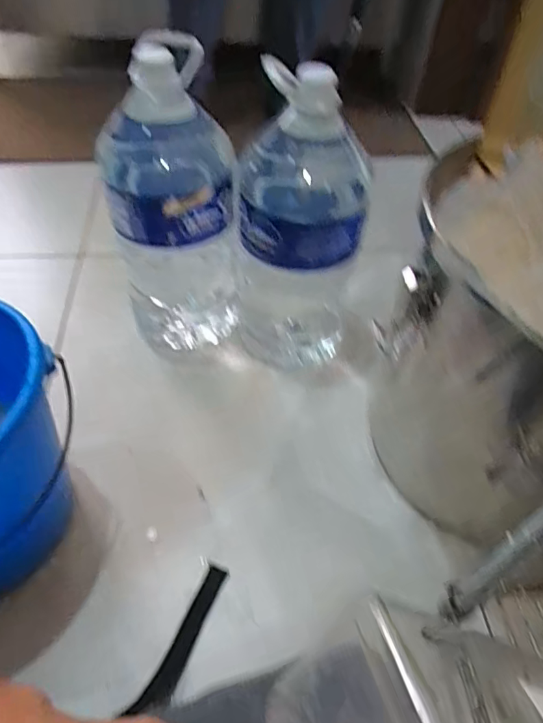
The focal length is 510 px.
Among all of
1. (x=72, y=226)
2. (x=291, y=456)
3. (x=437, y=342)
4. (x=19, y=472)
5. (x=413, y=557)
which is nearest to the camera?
(x=19, y=472)

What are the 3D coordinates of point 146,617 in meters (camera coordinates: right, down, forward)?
(-0.137, 0.281, 0.557)

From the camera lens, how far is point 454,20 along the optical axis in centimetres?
127.0

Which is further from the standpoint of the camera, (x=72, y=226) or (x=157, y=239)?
(x=72, y=226)

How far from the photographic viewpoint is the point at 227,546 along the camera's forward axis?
0.61m

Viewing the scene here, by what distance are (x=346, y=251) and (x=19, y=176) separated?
943 mm

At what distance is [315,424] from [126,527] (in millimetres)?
283

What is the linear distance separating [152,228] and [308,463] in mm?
365

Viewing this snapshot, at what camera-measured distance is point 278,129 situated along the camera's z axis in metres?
0.61

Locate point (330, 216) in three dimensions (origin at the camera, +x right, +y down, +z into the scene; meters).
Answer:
(0.069, -0.169, 0.592)

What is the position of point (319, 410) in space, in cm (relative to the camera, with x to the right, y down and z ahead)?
(7.0, 7.1, 73.1)

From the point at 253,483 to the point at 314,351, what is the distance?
0.23m

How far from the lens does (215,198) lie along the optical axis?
0.64 meters

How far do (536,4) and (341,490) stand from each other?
21.27 inches

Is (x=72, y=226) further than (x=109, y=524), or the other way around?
(x=72, y=226)

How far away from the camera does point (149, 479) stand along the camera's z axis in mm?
644

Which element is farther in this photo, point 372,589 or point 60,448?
point 372,589

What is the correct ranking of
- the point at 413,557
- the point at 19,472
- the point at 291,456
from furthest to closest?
the point at 291,456, the point at 413,557, the point at 19,472

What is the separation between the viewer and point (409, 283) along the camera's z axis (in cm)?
48.5

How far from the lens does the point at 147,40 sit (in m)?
0.57

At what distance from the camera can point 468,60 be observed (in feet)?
4.43

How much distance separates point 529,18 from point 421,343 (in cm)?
30.3

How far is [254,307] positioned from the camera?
2.600 feet
